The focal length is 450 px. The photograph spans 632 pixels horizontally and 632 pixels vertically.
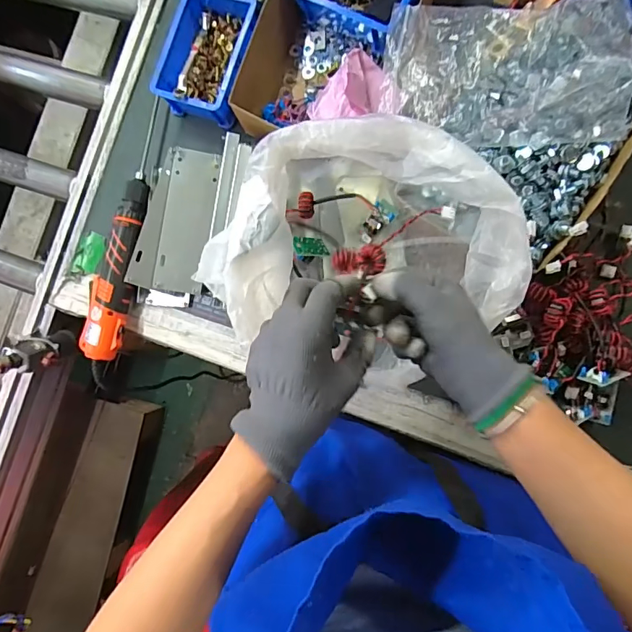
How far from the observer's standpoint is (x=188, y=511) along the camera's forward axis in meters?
0.324

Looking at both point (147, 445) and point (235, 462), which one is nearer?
point (235, 462)

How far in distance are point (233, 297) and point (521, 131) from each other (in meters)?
0.341

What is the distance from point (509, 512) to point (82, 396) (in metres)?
1.220

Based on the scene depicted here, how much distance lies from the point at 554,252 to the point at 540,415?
218 millimetres

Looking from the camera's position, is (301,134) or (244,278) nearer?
(301,134)

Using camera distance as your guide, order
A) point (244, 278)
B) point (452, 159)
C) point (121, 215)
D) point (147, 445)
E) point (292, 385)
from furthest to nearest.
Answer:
point (147, 445) > point (121, 215) > point (244, 278) > point (452, 159) > point (292, 385)

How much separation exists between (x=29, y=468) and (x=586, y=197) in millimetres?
844

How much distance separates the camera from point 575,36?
440 millimetres

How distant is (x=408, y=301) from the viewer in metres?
0.345

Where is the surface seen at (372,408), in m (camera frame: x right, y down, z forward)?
(0.068, 0.110, 0.534)

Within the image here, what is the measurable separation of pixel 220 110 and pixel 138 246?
195mm

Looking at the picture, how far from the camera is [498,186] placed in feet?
1.215

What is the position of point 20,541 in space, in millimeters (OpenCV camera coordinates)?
(-835, 636, 1263)

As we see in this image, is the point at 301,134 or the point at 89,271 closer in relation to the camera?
the point at 301,134

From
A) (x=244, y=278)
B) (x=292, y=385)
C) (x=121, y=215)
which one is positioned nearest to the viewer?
(x=292, y=385)

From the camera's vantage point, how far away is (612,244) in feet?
1.671

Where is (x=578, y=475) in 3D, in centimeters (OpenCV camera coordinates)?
(17.5, 10.7, 29.9)

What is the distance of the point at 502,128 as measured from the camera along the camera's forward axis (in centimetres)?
47.1

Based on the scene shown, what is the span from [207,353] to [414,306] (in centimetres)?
31.8

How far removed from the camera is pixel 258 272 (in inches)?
17.75

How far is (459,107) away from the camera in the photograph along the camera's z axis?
1.567 ft

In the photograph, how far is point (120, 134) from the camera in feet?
2.015
